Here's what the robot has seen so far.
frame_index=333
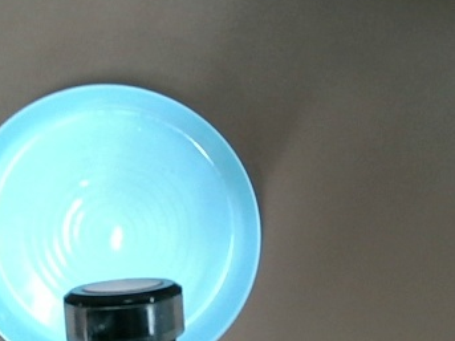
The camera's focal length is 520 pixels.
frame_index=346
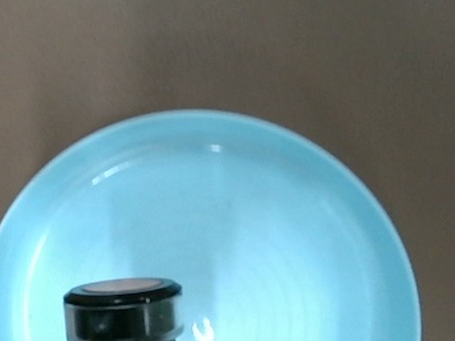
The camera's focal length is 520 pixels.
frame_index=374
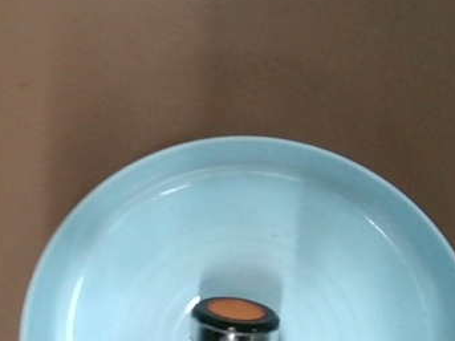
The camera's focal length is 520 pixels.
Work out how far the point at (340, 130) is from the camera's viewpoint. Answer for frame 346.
approx. 23.1 cm
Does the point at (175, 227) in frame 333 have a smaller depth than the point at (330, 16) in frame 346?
no
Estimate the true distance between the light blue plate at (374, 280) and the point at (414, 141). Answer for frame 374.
approx. 5.8 cm
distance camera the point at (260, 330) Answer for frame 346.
approx. 22.3 cm
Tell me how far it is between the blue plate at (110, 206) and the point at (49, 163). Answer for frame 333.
approx. 4.5 cm
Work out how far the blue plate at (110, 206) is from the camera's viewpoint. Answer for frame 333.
approx. 31.3 cm
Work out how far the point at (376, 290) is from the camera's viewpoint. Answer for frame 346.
approx. 22.2 cm
